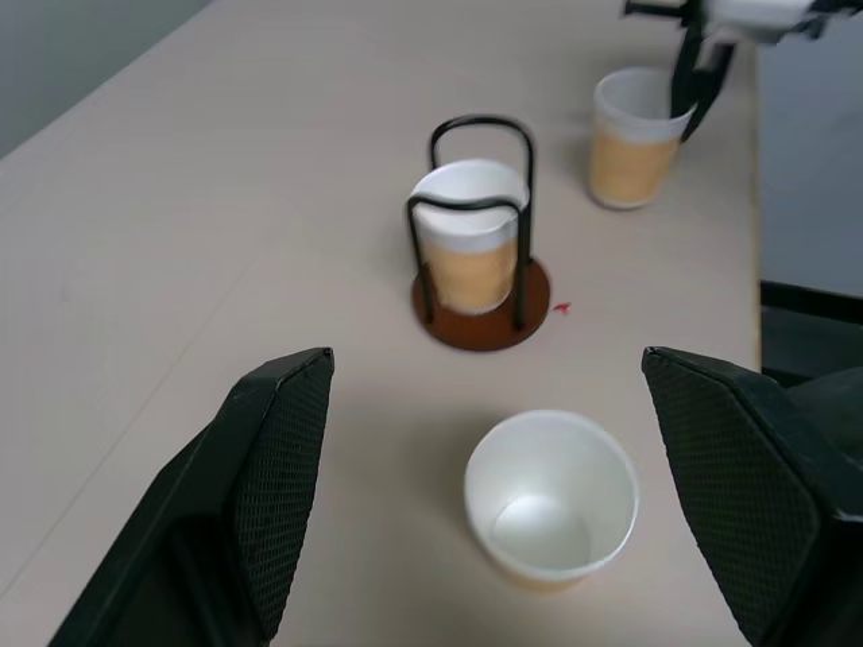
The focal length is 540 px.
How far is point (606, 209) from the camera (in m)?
0.439
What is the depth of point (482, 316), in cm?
37.6
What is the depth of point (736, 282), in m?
0.381
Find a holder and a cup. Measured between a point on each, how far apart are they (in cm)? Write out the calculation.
Holder: at (504, 326), depth ~ 36.9 cm
Cup: at (637, 140), depth ~ 39.2 cm
Offset across the image ~ 17.1 cm
Depth offset = 39.2 - 36.9 = 2.3 cm
Straight-line distance = sqrt(offset across the image**2 + depth offset**2) = sqrt(17.1**2 + 2.3**2) = 17.3 cm
